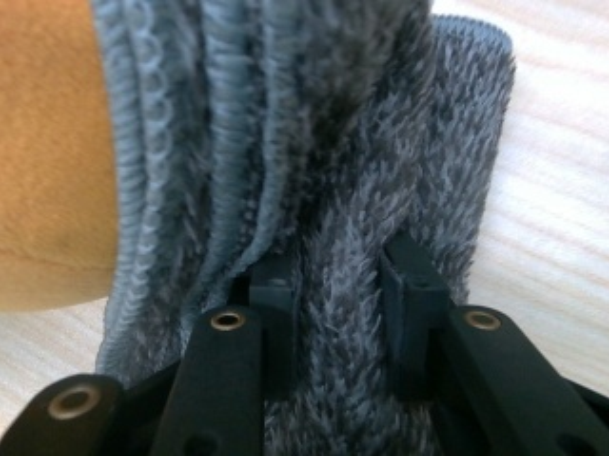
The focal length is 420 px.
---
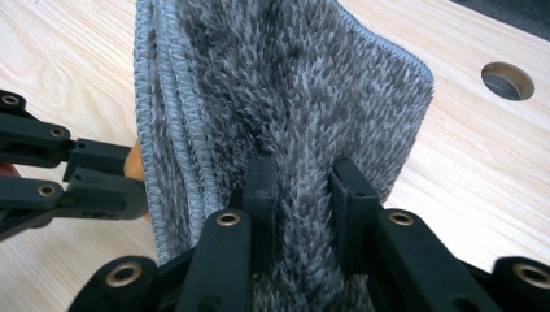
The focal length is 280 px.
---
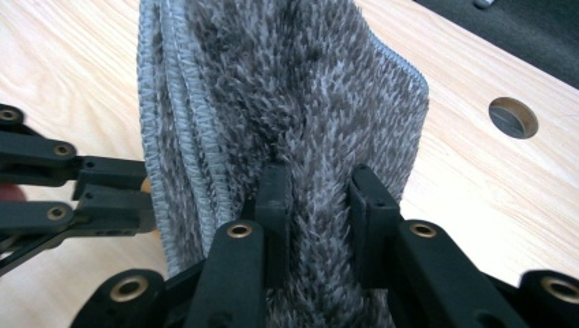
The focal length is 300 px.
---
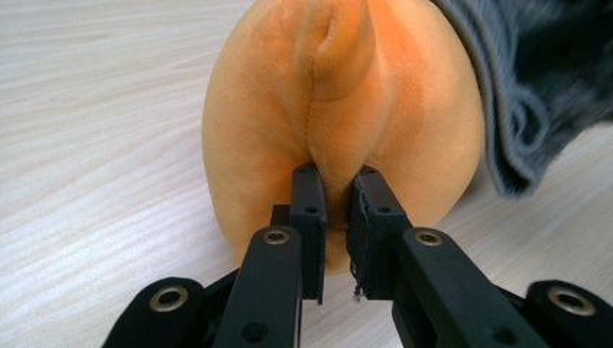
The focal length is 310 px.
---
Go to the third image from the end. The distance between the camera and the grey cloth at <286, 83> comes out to nine centimetres.
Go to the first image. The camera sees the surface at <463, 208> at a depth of ten centimetres.
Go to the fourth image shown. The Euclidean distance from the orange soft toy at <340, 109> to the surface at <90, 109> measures twenty centimetres.
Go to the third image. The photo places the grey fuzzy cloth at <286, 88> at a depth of nine centimetres.
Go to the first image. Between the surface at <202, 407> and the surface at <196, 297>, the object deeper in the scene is the surface at <196, 297>.
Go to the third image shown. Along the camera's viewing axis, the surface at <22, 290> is twenty centimetres out.
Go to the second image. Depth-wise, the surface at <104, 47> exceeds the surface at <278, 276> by twenty centimetres.
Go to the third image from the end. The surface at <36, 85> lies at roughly twenty-six centimetres from the camera.
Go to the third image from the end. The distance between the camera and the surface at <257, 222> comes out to seven centimetres.
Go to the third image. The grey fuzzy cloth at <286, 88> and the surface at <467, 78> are thirty-one centimetres apart.
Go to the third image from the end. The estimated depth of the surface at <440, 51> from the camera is thirty centimetres.
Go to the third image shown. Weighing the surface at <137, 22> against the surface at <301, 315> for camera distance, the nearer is the surface at <301, 315>.
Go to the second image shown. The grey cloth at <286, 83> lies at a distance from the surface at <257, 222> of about five centimetres.
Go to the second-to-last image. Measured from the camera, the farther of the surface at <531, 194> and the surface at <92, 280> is the surface at <531, 194>.
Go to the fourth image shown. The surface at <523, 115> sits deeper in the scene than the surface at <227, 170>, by five centimetres.
